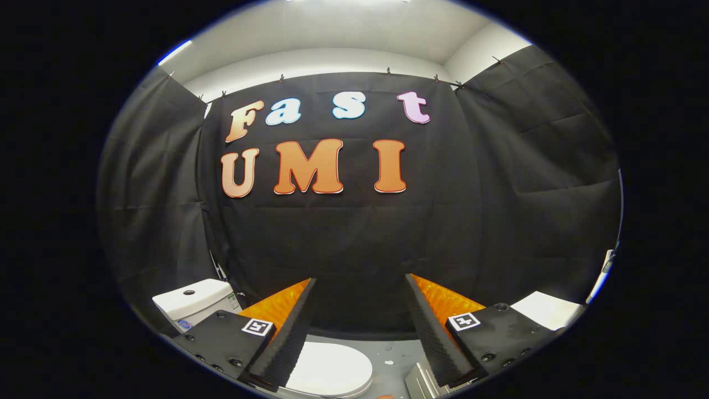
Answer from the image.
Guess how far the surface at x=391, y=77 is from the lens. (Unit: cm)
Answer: About 106.5 centimetres
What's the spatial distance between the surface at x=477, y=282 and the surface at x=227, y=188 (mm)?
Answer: About 1785 millimetres
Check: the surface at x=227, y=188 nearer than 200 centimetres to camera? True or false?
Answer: True
